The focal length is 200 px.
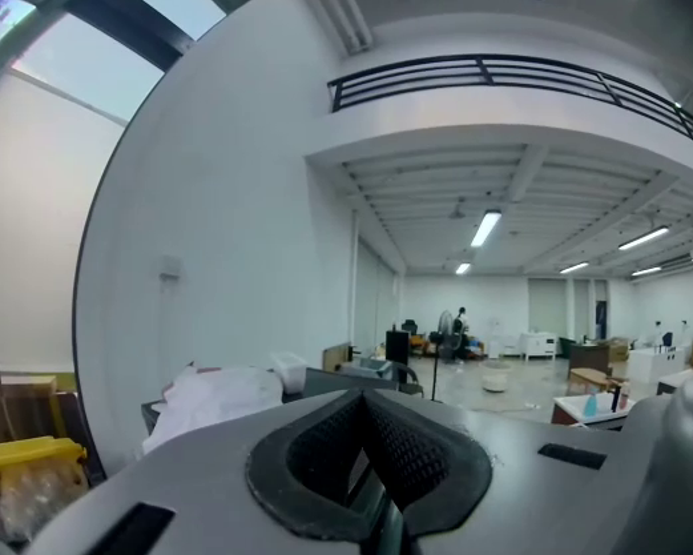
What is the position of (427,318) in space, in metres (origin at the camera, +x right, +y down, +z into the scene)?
(2.399, 1.209, 5.606)

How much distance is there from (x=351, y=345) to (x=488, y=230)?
97.39 inches

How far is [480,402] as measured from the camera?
2391mm

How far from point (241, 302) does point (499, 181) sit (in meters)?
2.839

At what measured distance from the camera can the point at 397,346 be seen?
10.571 feet

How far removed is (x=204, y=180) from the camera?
0.873 metres

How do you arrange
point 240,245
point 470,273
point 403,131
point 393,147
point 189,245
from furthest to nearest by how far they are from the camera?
point 470,273
point 393,147
point 403,131
point 240,245
point 189,245

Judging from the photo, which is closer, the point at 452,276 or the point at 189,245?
the point at 189,245

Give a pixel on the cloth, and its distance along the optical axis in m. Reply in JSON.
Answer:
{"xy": [225, 398], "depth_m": 0.309}

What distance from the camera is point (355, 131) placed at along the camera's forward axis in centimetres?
147.1

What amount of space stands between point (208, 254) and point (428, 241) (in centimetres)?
406.5

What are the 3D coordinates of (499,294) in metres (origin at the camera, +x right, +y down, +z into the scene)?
(4.461, 0.452, 4.989)

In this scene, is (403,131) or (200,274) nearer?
(200,274)

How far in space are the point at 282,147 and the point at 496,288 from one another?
20.430 ft

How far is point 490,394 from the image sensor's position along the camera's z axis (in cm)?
262.7

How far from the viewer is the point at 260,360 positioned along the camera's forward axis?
1179 millimetres

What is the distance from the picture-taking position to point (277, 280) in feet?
4.518

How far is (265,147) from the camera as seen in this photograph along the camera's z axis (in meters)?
1.234
